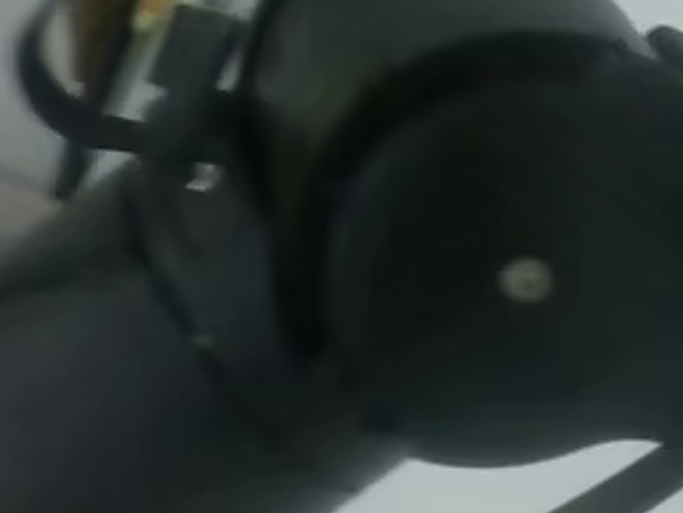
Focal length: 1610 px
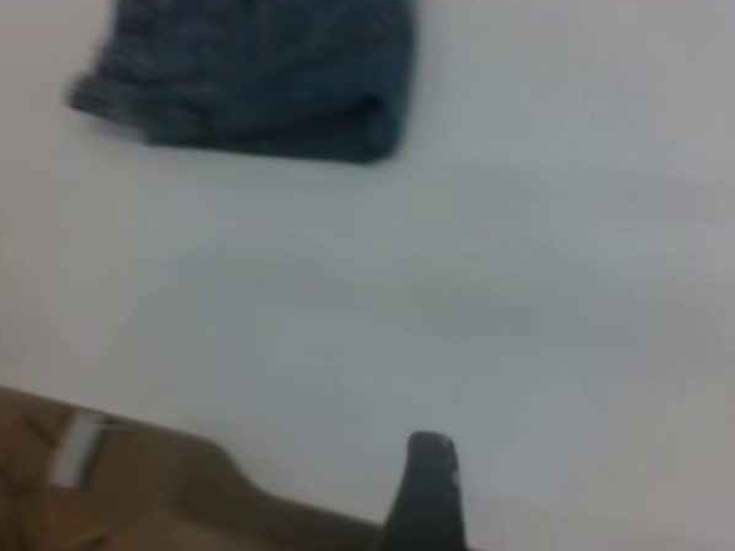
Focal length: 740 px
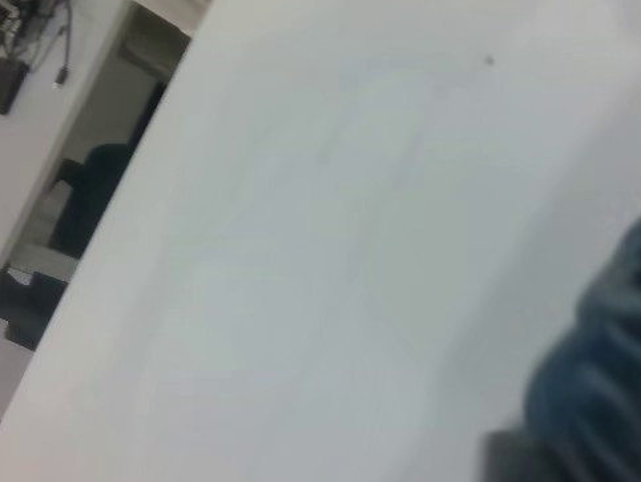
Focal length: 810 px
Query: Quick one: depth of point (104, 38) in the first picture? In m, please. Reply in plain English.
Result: Roughly 2.820 m from the viewpoint.
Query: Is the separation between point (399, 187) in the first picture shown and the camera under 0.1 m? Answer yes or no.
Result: No.
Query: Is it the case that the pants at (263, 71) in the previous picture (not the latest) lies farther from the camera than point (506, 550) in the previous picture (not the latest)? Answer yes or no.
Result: Yes.
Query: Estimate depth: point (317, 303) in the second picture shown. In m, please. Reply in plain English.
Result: It's about 0.540 m away.
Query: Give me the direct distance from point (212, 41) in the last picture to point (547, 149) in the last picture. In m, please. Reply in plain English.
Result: Approximately 0.412 m.
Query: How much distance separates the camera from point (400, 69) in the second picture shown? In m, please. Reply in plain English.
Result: Roughly 0.595 m.
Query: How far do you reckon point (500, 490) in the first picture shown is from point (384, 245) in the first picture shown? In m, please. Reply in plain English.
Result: They're about 0.511 m apart.
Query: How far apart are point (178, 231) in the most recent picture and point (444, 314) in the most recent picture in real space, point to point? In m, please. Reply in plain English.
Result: The distance is about 0.291 m.
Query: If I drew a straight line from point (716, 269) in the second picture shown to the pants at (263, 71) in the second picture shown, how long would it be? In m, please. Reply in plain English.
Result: About 0.375 m apart.
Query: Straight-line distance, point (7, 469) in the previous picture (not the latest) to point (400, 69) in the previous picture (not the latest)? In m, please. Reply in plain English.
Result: roughly 0.417 m
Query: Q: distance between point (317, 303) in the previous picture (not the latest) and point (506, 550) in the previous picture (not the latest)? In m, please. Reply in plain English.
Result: I get 0.210 m.
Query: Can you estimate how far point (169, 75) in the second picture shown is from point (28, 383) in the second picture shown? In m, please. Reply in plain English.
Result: The distance is about 0.279 m.
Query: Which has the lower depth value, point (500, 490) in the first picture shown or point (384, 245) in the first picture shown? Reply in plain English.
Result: Point (384, 245) in the first picture shown is closer.
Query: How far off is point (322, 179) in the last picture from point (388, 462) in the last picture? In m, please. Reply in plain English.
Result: About 0.179 m, straight-line.
